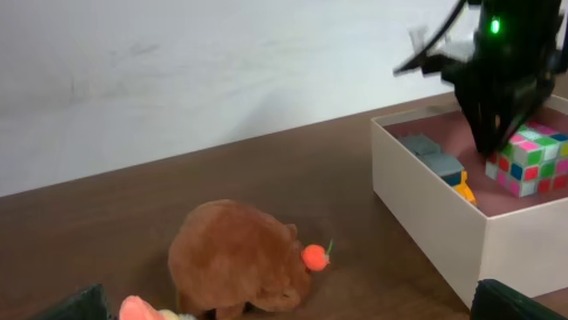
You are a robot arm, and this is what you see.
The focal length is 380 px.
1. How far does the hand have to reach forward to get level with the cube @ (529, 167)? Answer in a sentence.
I'd say 27.4 centimeters.
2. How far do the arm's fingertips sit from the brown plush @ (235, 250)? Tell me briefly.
My estimate: 19.5 centimeters.
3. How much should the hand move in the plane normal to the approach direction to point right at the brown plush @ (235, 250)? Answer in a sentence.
You'd move 4.4 centimeters to the left and 10.8 centimeters down.
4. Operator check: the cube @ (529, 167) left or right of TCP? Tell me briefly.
Should be right.
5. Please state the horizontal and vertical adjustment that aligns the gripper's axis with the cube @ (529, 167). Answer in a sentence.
Aligning the claw with the cube @ (529, 167) in the end effector's frame takes 23.7 centimeters to the right and 9.6 centimeters down.
